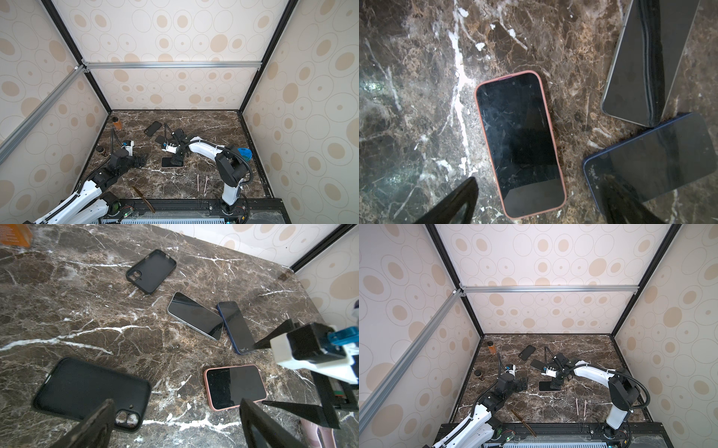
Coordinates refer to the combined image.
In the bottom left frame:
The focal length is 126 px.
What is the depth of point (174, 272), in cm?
35.9
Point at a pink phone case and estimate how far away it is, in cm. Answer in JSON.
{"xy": [236, 387], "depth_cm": 26.8}
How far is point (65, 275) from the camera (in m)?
0.256
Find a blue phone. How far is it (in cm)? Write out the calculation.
Location: (236, 326)
Edge pixels: (225, 301), (248, 352)
Size in pixels = sqrt((248 - 225)^2 + (352 - 301)^2) = 56 px
Real size: about 14.5 cm
Depth = focal length * real size / size in pixels = 126 * 14.5 / 56 = 32.6 cm
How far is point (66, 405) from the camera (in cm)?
17.8
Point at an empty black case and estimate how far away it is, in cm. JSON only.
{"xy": [91, 393], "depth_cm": 19.2}
